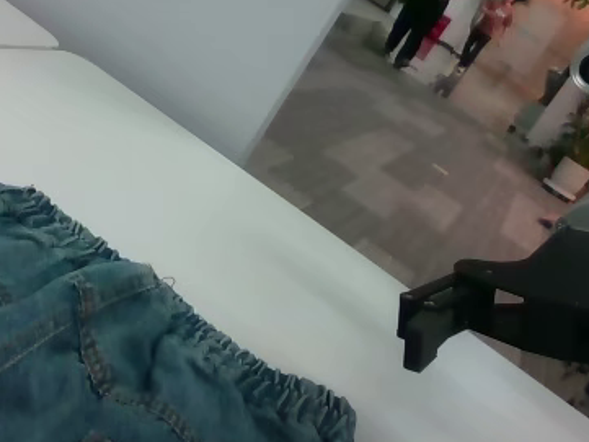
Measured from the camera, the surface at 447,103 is 536 centimeters away.
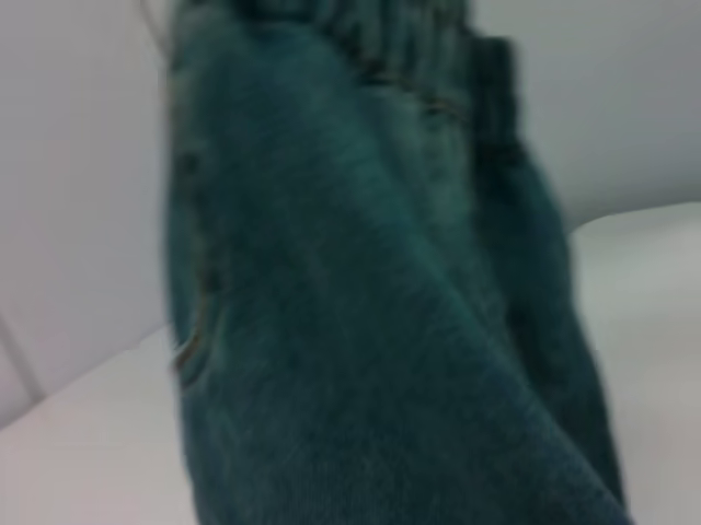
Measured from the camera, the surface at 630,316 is 45 centimeters away.
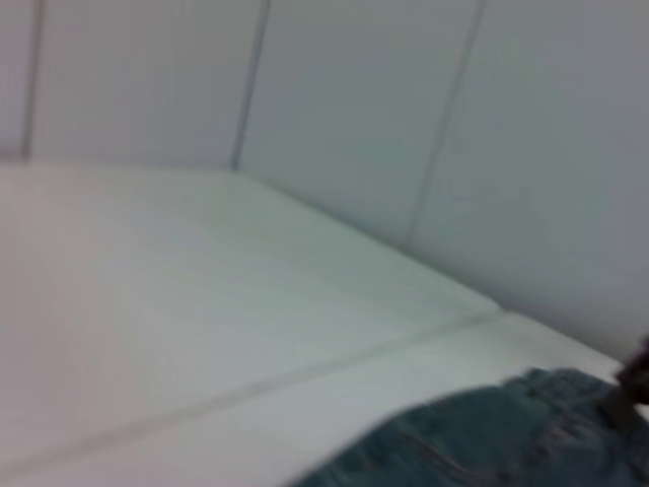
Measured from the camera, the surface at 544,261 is 83 centimeters away.
